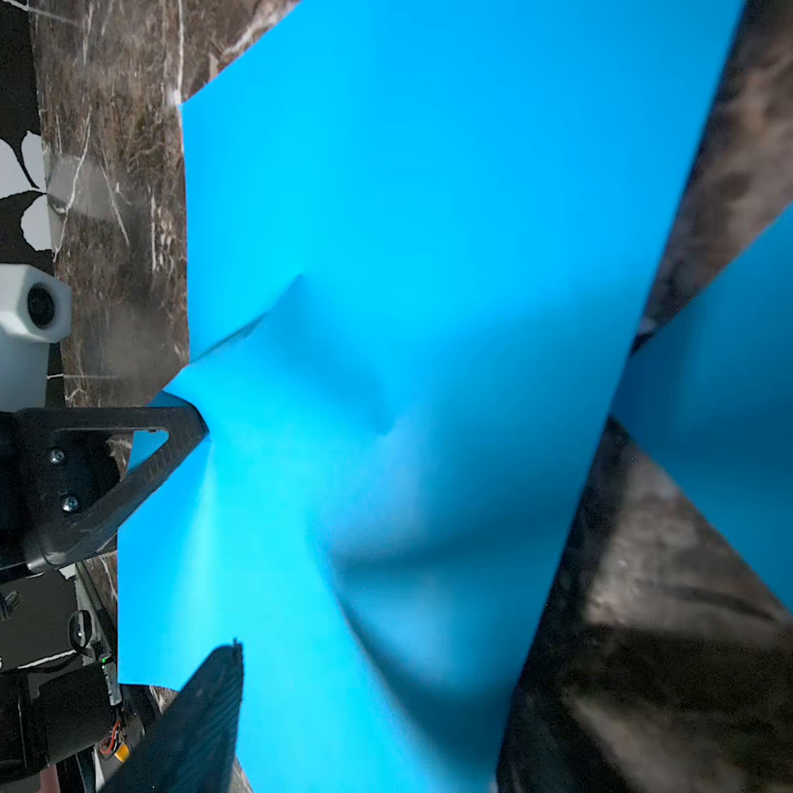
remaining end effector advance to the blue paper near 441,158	1.5 inches
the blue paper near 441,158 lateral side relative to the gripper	right
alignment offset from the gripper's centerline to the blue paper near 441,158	0.6 inches to the right / 3.5 inches up
